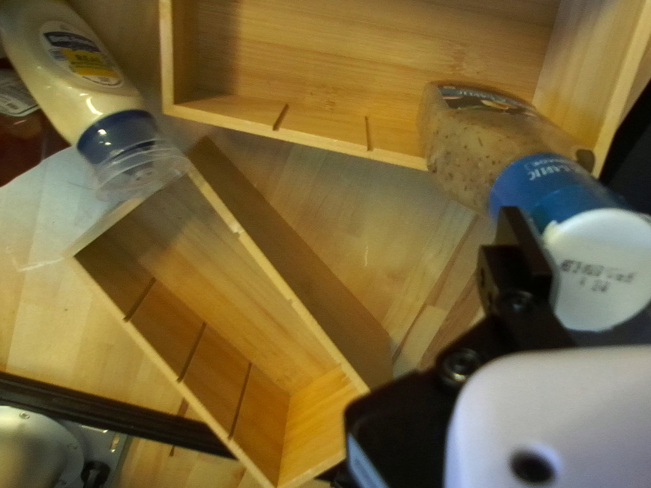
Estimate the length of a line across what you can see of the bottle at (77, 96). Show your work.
Actual size ≈ 5.6 cm
Endpoints: (48, 118), (119, 67)
Size in pixels = √((119 - 48)² + (118 - 67)²) = 87 px
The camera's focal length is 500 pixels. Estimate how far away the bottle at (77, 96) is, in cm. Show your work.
Distance = focal length · actual size / size in pixels = 500 · 5.6 / 87 = 32.2 cm
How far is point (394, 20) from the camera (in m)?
0.361
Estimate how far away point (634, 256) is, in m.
0.140
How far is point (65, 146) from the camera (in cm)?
34.2
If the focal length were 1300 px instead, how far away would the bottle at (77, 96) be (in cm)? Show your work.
Distance = focal length · actual size / size in pixels = 1300 · 5.6 / 87 = 83.7 cm
